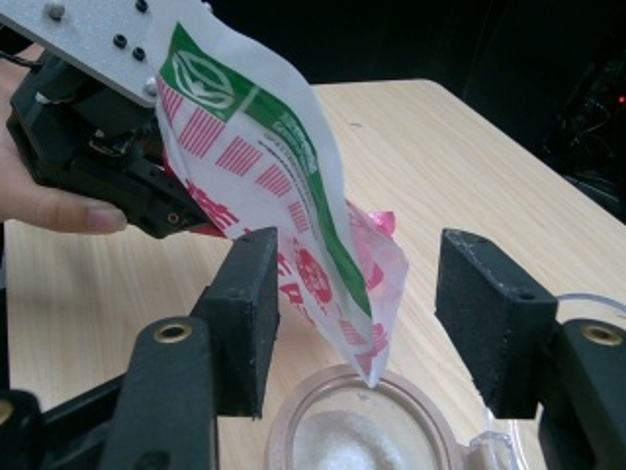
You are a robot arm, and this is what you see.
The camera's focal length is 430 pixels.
Query: Let me know how far beyond the spot at pixel (184, 425) the spot at pixel (188, 226) sits along the viewing direction. Give it in centimeters.
Result: 17.0 cm.
Query: Can you measure the spot at pixel (184, 425) to the spot at pixel (94, 196), in centimeters?
Result: 17.5 cm.
Query: Between the spot at pixel (578, 335) and the spot at pixel (507, 91), what's the distance, in centimeters?
Result: 166.6 cm.
Query: farther from camera: the spot at pixel (503, 222) or the spot at pixel (578, 335)?
Result: The spot at pixel (503, 222).
Query: depth from camera for the spot at pixel (94, 196)
Give it in centimeters.
Result: 19.7 cm.
Query: Work out how far the spot at pixel (482, 420) is from the camera's viewpoint. Give it in centimeters.
Result: 28.3 cm.
Query: Please tell me the depth of the spot at pixel (507, 91) as seen from the camera. Give it in centimeters.
Result: 150.1 cm.
Query: How much is the distance from the spot at pixel (188, 226) to the spot at pixel (503, 222), in centimeters?
Result: 35.0 cm.
